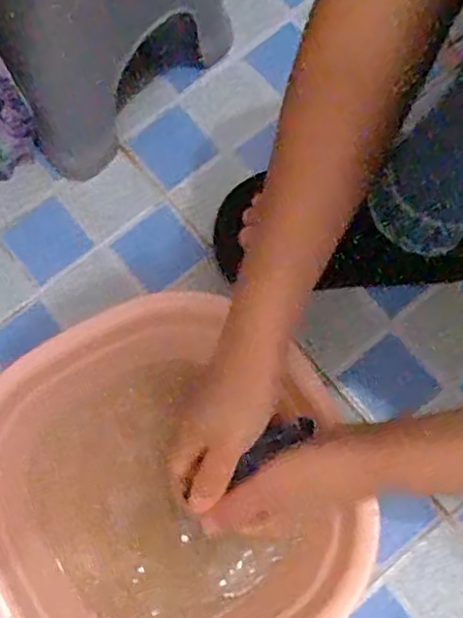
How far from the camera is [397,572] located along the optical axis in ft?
1.685

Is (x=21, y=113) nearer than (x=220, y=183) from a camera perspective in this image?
Yes

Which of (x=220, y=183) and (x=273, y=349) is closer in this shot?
(x=273, y=349)

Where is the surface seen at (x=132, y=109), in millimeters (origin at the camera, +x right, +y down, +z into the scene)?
(-103, -194, 610)

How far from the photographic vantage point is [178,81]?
62.9 centimetres

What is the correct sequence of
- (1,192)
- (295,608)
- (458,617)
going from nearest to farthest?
(295,608)
(458,617)
(1,192)

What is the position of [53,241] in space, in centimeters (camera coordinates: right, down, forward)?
(-17.3, -6.2, 56.6)

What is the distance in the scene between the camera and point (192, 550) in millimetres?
489

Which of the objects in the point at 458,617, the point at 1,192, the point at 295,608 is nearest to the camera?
the point at 295,608

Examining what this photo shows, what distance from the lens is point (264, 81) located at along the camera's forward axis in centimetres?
64.6

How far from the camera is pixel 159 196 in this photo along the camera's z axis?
0.591 m

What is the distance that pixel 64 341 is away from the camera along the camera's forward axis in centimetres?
44.3

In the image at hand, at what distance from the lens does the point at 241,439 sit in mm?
538

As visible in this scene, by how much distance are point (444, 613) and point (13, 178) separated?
54.8 centimetres

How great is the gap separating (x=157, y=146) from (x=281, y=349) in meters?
0.236

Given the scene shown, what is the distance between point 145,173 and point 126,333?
0.647 ft

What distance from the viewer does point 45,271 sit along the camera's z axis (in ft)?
1.822

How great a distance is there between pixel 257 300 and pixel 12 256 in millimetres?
234

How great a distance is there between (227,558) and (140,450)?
115 millimetres

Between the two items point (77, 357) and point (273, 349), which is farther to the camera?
point (273, 349)

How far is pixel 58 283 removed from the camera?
55.5cm

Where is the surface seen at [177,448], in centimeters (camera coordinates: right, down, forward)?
(-5.0, 12.4, 51.5)

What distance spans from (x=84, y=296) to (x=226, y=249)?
13.8 centimetres
